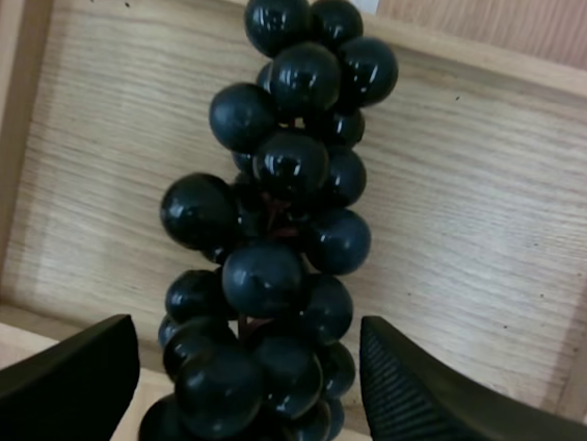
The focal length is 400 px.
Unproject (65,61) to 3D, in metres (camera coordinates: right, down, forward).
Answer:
(-0.095, -0.066, 0.167)

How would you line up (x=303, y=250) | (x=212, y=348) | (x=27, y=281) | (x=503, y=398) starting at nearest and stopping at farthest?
(x=503, y=398)
(x=212, y=348)
(x=303, y=250)
(x=27, y=281)

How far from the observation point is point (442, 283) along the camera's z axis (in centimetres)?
16.4

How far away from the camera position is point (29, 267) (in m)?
0.177

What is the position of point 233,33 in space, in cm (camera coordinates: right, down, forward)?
(-2.4, -7.4, 16.0)

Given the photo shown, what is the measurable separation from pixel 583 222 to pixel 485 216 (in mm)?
38

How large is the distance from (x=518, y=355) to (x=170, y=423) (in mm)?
140

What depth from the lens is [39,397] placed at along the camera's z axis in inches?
2.89

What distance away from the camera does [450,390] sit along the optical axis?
0.232 ft

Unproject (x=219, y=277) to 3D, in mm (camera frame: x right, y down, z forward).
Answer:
(-23, 18, 127)

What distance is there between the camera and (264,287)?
101mm

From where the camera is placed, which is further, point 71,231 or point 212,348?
point 71,231

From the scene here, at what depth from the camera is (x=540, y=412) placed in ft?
0.206

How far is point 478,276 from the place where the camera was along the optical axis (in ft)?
0.533

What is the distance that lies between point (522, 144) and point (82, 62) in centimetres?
18.0

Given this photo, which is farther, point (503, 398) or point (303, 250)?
point (303, 250)

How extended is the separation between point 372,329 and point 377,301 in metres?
0.060

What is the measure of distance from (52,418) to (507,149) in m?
0.166

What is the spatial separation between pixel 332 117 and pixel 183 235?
0.190 feet

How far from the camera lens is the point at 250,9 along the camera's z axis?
116mm

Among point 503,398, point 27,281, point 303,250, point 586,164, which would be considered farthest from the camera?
point 27,281

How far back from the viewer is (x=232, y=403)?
3.47 inches
